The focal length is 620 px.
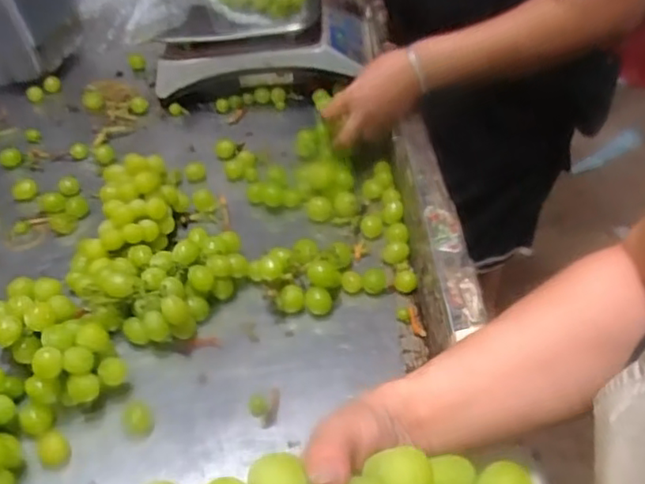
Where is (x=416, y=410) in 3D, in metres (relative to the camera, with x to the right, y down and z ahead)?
(0.053, 0.094, 0.346)

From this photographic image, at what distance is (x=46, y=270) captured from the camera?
651mm

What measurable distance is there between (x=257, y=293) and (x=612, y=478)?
1.556ft

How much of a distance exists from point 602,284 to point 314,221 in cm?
40.3

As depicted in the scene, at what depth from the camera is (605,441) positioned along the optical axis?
20.7cm

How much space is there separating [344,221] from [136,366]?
0.282m

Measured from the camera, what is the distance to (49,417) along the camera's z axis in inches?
21.07

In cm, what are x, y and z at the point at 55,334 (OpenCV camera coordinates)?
(-22.1, 7.7, 51.6)

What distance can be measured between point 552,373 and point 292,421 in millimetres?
252

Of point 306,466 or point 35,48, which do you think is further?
point 35,48

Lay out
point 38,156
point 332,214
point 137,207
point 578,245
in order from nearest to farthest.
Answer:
1. point 137,207
2. point 332,214
3. point 38,156
4. point 578,245

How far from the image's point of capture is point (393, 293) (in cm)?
63.7

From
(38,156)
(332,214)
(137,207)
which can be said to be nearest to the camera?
(137,207)

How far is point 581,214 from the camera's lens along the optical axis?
2.032 m

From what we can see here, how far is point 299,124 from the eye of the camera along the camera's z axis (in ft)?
2.927

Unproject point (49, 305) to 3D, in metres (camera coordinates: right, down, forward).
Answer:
(-0.231, 0.054, 0.525)

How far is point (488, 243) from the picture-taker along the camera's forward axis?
0.958m

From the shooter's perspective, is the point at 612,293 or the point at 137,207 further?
the point at 137,207

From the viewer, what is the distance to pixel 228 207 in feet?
2.385

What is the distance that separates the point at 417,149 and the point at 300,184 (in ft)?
0.476

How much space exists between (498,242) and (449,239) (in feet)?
1.378

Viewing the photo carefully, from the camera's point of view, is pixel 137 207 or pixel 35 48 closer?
pixel 137 207

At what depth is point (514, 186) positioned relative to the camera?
881 mm
